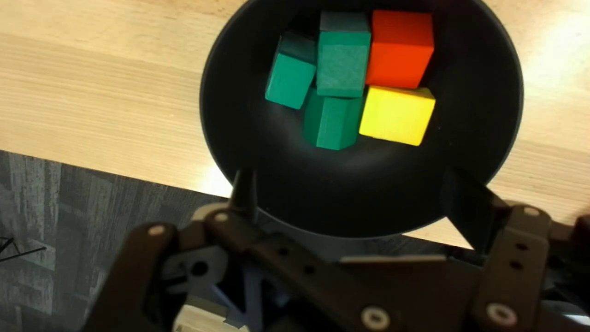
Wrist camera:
What's the minimum gripper opening that fits around the yellow block at (397, 115)? Reply in plain English.
To grasp the yellow block at (397, 115), the gripper must open about 40 millimetres.

Using depth, how far is the yellow block at (397, 115) from the red block at (401, 50)? Reply in plain English.
As the crow flies, the yellow block at (397, 115) to the red block at (401, 50) is 39 millimetres.

What distance is the red block at (401, 50) from the camera at? Reply in plain English.
The distance from the camera to the red block at (401, 50) comes out to 186 millimetres.

